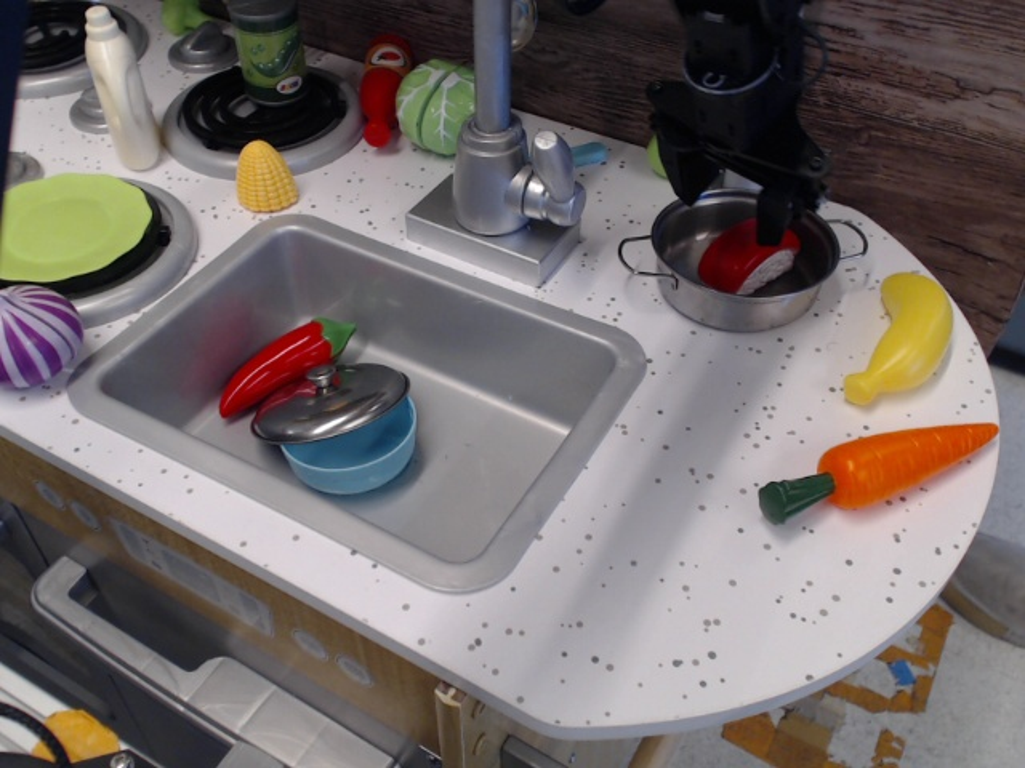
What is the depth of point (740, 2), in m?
0.390
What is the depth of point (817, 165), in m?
0.441
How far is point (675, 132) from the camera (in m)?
0.486
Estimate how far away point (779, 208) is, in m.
0.462
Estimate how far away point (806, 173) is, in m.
0.440
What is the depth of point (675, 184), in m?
0.518
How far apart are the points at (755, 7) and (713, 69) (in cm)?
3.6
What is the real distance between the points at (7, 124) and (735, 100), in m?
0.338
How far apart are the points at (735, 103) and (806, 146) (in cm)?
4.5
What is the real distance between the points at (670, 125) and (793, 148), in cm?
6.8
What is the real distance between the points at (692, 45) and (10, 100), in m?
0.322
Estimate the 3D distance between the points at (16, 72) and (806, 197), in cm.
37.9
